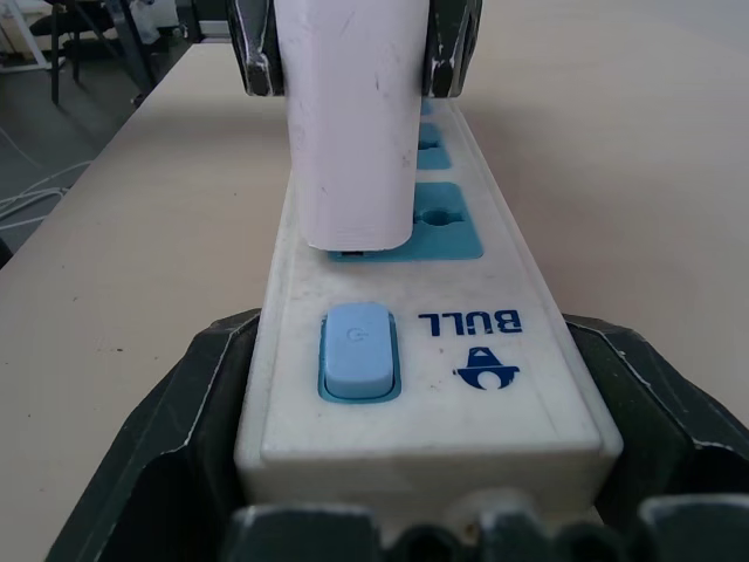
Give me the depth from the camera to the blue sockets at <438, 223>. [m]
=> Estimated at 0.106 m.
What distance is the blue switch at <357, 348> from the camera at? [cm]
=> It's 7.0 cm away.
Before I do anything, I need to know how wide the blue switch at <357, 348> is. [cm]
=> It's about 1.2 cm across.
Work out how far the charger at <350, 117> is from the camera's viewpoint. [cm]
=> Looks like 7.2 cm.
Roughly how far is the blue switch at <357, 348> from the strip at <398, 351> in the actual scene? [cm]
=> Around 0.7 cm, point to point.
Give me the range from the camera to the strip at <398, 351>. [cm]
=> It's 7.3 cm away.
